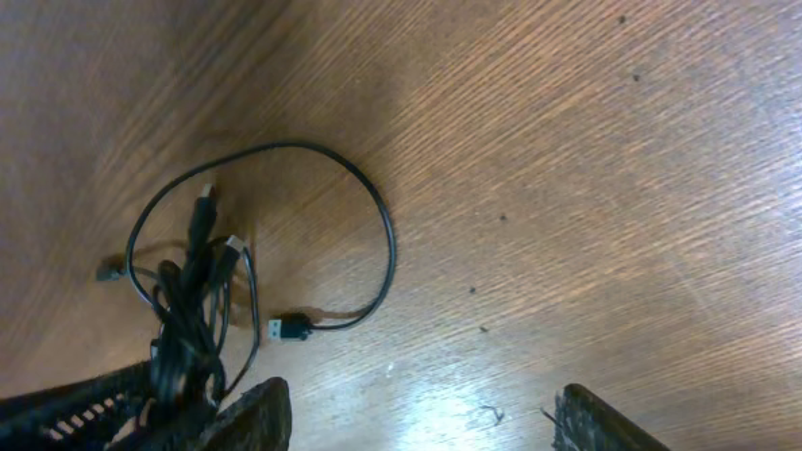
Counting only the direction the gripper points, the light-tipped plug at pixel (x=205, y=196) is ahead of the jaw tips by 7.0 in.
The side of the gripper that the dark USB plug at pixel (x=289, y=327) is on is the left.
In this image, the light-tipped plug at pixel (x=205, y=196) sits on the gripper's left.
Projected onto the approach axis, the distance from the fingertips to the dark USB plug at pixel (x=289, y=327) comes to 6.2 in.
